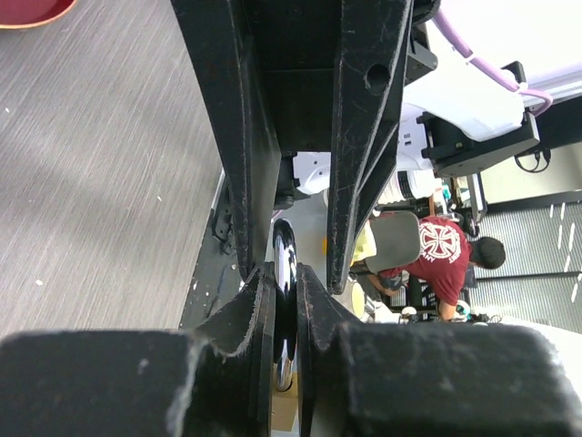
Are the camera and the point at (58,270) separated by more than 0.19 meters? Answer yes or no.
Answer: yes
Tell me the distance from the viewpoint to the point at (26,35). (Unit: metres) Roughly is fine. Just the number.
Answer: 0.4
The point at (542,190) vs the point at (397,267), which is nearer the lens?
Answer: point at (397,267)
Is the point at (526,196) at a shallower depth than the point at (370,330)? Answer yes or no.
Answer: no
